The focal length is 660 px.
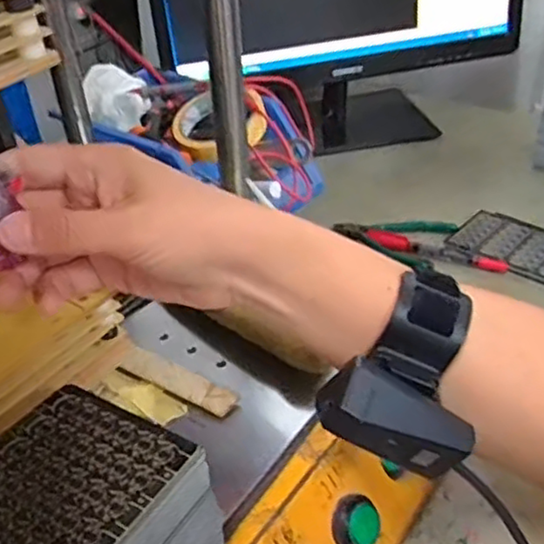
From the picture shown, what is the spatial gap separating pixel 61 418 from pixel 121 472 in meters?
0.045

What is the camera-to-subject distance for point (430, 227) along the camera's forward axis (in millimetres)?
697

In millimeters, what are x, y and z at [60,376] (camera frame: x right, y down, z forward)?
(-114, 57, 347)

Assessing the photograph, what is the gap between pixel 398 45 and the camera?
830mm

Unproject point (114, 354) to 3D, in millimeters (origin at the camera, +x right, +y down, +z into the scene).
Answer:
(-105, 55, 431)

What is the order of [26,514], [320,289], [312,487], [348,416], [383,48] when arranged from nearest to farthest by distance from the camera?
[26,514]
[348,416]
[320,289]
[312,487]
[383,48]

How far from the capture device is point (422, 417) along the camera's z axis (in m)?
0.297

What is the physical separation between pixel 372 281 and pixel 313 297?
2.9 centimetres

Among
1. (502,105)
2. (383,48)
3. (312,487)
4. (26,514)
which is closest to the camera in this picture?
(26,514)

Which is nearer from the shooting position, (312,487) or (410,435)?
(410,435)

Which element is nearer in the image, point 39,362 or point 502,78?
point 39,362

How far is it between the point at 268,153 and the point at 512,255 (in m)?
0.253

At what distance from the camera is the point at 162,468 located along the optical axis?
0.257 meters

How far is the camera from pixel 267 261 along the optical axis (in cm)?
30.7

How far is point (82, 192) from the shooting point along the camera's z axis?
30.6 centimetres

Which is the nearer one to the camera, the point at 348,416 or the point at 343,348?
the point at 348,416

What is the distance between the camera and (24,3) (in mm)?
275

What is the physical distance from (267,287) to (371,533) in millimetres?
158

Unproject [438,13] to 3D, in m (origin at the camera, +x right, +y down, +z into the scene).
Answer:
(0.194, -0.301, 0.823)

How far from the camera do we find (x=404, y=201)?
75.1 cm

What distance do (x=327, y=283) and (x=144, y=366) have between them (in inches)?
6.50

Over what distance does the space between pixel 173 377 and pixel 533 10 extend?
76.5cm

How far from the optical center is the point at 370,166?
80.8 cm
